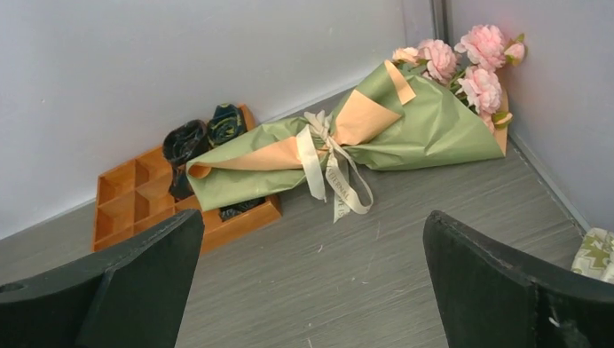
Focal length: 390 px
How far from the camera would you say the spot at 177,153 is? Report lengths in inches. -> I'd estimate 28.6 in.
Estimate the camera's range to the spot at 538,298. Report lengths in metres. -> Approximately 0.071 m.
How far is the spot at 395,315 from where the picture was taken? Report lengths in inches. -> Its depth is about 19.6 in.
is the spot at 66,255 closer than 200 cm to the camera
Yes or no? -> Yes
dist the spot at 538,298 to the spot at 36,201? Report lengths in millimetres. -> My estimate is 993 mm.
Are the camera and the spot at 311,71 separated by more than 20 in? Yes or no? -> Yes
